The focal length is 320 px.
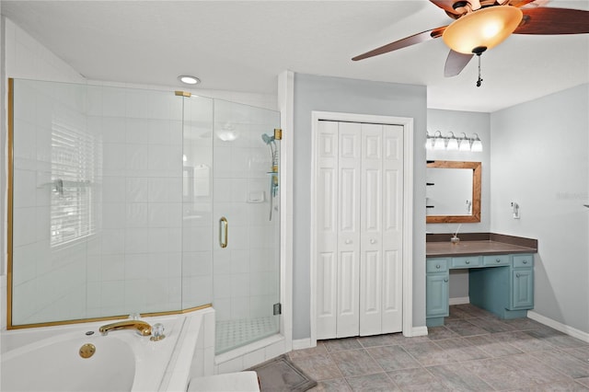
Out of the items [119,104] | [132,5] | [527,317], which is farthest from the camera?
[527,317]

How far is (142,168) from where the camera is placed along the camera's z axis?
2.38 metres

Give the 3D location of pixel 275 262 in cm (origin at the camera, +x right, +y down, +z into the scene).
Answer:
(-17, 62, 296)

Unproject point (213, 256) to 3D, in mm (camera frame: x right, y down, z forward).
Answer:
(-661, 495, 2631)

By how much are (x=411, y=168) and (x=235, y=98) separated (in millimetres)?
2040

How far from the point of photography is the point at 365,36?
2.23m

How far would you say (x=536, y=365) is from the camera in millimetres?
2627

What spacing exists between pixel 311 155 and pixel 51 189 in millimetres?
1984

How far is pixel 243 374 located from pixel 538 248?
3591mm

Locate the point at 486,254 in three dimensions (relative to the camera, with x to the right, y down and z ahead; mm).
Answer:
(2105, 641, 3516)

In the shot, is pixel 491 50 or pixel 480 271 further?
pixel 480 271

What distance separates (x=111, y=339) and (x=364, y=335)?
2.21 m

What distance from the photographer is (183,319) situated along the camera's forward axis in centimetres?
224

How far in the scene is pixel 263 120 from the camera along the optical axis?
2.86 metres

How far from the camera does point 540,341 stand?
307cm

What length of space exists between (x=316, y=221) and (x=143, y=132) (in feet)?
5.32

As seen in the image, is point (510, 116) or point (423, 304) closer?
point (423, 304)

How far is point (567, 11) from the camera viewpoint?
1.32m

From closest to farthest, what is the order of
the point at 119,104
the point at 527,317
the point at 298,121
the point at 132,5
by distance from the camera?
the point at 132,5 < the point at 119,104 < the point at 298,121 < the point at 527,317

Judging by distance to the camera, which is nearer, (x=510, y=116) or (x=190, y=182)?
(x=190, y=182)

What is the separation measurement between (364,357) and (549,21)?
2.60m

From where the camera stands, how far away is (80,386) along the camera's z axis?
1.85 m

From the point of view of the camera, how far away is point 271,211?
2918 millimetres
